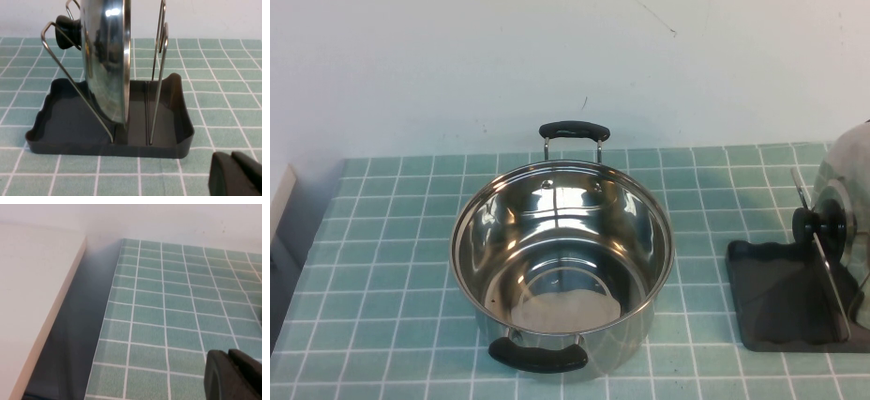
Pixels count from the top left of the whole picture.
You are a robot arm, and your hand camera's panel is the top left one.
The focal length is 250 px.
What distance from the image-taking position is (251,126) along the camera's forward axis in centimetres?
37.0

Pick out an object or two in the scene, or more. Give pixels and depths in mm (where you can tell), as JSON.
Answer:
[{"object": "rack", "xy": [61, 122], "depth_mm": 359}, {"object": "pot lid", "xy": [107, 61], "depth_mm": 222}, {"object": "slanted wire divider", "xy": [77, 87]}]

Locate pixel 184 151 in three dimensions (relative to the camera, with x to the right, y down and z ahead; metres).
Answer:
(0.069, 0.060, 0.314)

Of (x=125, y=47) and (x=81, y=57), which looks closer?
(x=125, y=47)

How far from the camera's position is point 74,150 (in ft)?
1.016

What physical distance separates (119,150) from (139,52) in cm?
27.4

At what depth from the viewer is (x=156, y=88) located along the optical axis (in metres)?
0.414

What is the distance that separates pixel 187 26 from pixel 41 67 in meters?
0.330

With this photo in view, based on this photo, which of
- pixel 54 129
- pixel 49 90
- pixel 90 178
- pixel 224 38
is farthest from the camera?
pixel 224 38

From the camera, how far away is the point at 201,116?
0.382 metres

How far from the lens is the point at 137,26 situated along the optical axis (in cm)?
55.0

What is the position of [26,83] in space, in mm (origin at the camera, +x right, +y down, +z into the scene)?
(-177, -34, 427)

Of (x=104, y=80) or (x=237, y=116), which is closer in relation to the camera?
(x=104, y=80)

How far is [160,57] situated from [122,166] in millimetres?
280

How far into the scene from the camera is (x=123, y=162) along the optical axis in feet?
1.015

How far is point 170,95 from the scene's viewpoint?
405 mm

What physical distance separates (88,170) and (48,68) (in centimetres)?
24.4

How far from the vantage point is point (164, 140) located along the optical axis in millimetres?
340
